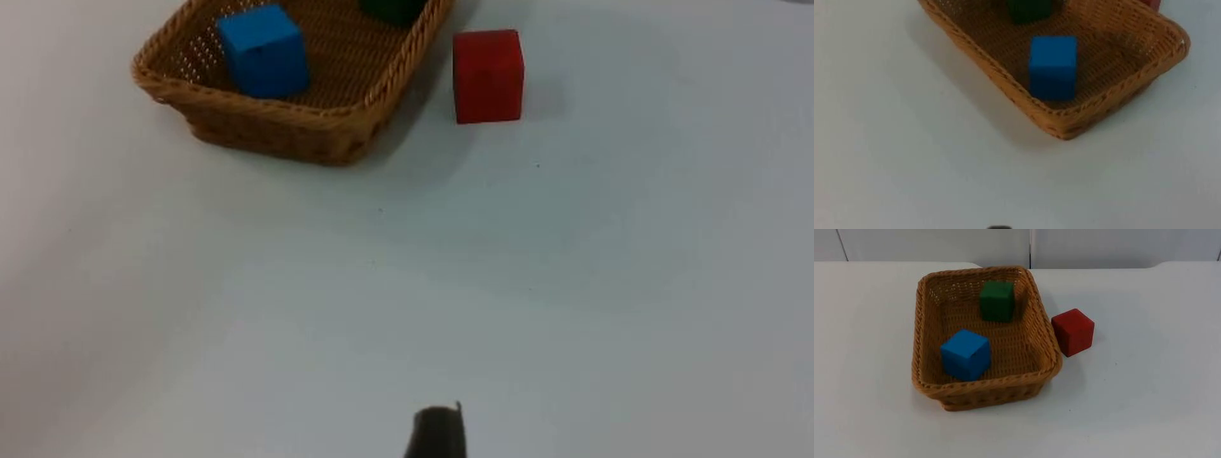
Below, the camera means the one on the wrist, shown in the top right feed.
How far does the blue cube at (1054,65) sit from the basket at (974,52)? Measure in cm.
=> Roughly 8.7 centimeters in a straight line.
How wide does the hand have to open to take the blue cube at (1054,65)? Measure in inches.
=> Around 1.9 inches across.
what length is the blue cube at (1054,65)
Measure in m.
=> I make the blue cube at (1054,65) about 0.070 meters.
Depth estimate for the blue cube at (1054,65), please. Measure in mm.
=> I'd estimate 479 millimeters.
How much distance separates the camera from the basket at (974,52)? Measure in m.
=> 0.500 meters from the camera.
